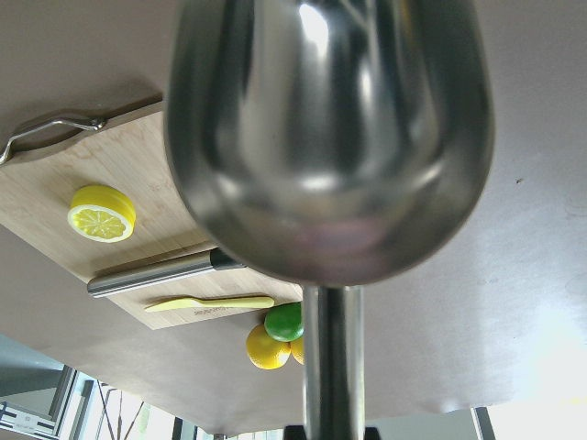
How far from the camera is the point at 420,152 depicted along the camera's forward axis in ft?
0.31

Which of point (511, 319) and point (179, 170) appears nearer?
point (179, 170)

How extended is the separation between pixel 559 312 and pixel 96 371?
2.637 ft

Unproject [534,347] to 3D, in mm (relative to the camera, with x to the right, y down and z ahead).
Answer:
(419, 226, 741)

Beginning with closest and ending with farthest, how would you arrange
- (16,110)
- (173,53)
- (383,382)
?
(173,53), (16,110), (383,382)

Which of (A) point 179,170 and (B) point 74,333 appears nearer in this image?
(A) point 179,170

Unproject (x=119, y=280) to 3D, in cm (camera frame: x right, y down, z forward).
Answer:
(-20.0, 7.0, 48.5)

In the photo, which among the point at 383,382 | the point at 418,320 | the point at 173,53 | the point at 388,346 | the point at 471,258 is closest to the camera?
the point at 173,53

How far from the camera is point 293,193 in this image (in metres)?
0.09

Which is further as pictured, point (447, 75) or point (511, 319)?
point (511, 319)

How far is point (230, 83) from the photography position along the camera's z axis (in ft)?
0.29

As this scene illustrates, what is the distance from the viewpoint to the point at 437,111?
3.78 inches

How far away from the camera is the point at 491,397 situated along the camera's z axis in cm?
95.3

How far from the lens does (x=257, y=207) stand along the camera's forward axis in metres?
0.09

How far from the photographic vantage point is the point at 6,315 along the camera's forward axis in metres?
0.62

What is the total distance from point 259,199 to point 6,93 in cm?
34.6

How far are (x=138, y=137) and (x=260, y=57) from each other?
29.5 cm

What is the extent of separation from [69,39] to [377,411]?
99.3 centimetres

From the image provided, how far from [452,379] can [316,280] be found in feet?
2.90

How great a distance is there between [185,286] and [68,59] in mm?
299

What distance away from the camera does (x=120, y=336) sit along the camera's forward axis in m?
0.68

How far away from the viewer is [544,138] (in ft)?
1.26

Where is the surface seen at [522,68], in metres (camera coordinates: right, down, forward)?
(0.177, -0.117, 0.329)
